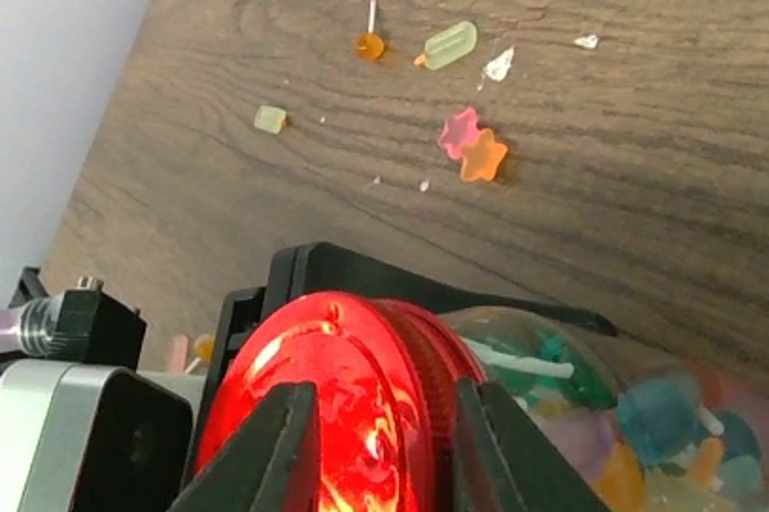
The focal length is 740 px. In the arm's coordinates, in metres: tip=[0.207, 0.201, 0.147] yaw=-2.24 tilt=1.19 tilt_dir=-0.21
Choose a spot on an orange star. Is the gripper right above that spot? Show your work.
Orange star: pixel (482, 153)
Where the gripper would land: (412, 430)
Gap right in the picture ≈ -0.082 m (measured parallel to the ground, though from here the point appears right of the landing spot)
Gap up in the picture ≈ 0.131 m
Picture right, in the arm's axes = (cos(yaw), sin(yaw)) = (cos(-2.24), sin(-2.24)) = (-0.620, -0.784)
Picture up, in the arm's axes = (-sin(yaw), cos(yaw)) = (0.784, -0.620)
Move = gap right × picture right + gap up × picture up = -0.082 × (-0.620, -0.784) + 0.131 × (0.784, -0.620) = (0.154, -0.017) m
New position = tip + move = (0.207, 0.201) + (0.154, -0.017) = (0.361, 0.184) m
Distance to move = √(0.154² + (-0.017)²) = 0.155 m
Lined up (within 0.02 m)? 0.155 ≥ 0.02, so no
